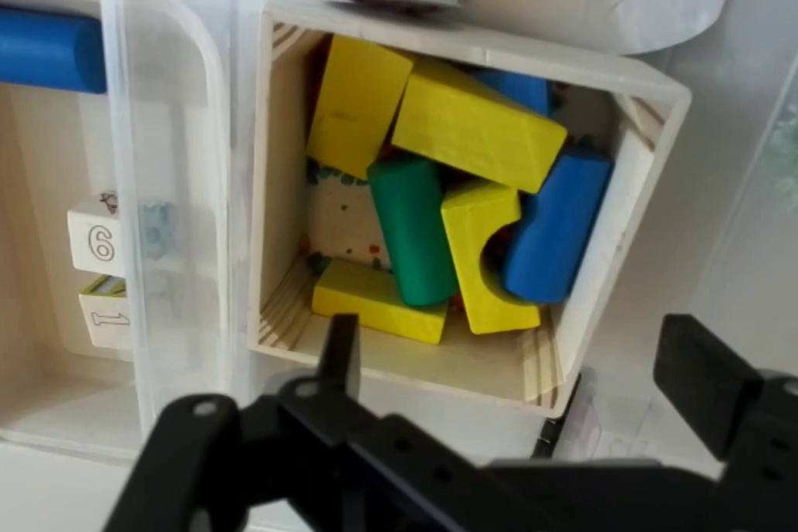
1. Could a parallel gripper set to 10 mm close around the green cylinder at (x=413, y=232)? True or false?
false
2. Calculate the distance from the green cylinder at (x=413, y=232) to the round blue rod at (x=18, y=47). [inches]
approx. 6.8 in
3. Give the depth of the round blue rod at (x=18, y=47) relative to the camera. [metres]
approx. 0.224 m
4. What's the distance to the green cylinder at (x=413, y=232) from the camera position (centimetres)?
approx. 23.0 cm
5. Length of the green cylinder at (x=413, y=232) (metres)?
approx. 0.064 m
